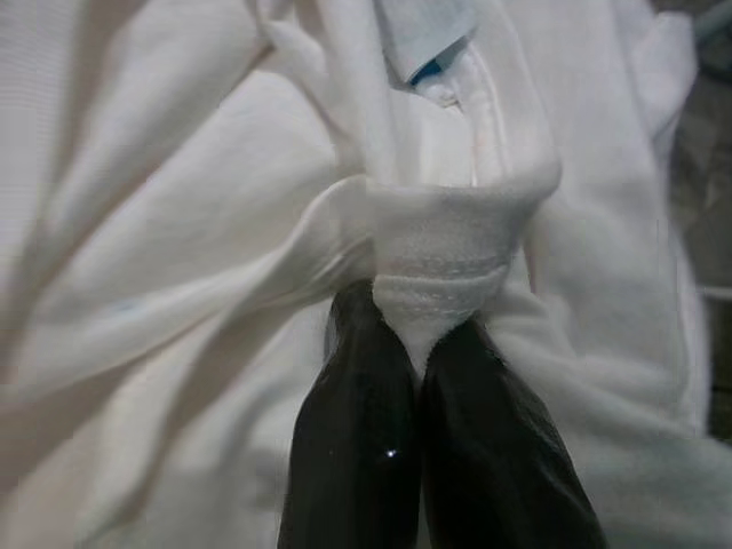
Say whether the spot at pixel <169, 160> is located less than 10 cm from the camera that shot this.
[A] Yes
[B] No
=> A
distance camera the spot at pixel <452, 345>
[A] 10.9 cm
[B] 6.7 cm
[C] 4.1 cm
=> B
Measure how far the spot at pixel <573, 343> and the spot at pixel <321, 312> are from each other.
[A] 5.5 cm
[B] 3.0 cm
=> A
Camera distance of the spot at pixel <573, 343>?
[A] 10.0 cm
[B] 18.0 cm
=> A
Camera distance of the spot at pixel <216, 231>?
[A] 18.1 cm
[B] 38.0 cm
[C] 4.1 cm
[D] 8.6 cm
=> D
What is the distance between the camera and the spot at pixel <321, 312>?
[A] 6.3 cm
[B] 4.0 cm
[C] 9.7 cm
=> C
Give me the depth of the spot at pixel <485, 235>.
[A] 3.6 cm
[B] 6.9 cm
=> B
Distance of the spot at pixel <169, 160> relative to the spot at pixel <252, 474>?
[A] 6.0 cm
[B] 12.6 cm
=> A
